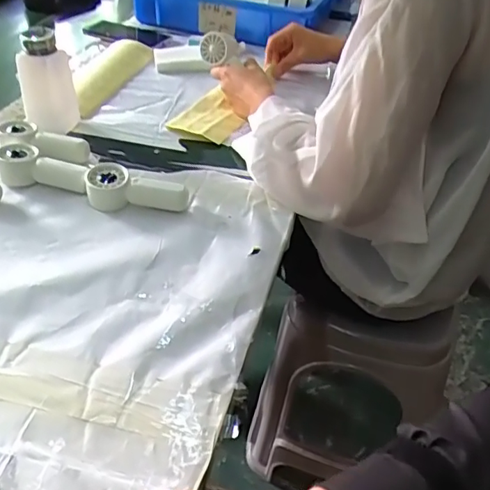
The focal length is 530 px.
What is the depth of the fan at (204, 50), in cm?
83.1
